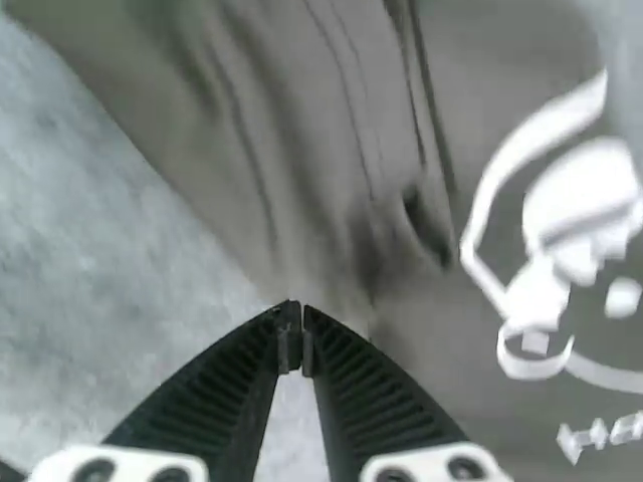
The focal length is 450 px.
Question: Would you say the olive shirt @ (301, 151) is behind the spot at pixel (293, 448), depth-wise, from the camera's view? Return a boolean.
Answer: False

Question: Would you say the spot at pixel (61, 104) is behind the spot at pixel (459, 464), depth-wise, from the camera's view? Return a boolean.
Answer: True

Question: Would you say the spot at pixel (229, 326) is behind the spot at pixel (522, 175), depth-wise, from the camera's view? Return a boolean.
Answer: True

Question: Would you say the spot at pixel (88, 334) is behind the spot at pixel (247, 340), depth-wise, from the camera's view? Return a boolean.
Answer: True

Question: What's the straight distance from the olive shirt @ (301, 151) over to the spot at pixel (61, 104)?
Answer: 7 centimetres.

